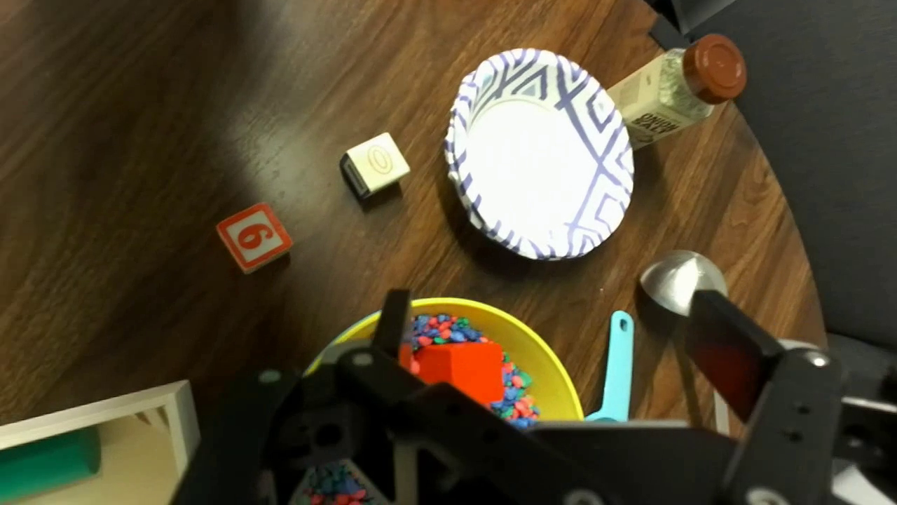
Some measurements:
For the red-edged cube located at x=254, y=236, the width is 1.2in.
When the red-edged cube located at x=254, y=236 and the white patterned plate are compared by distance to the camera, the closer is the red-edged cube.
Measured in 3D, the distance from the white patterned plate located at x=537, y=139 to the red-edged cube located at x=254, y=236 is 8.6in.
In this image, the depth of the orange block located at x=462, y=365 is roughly 10.1in.
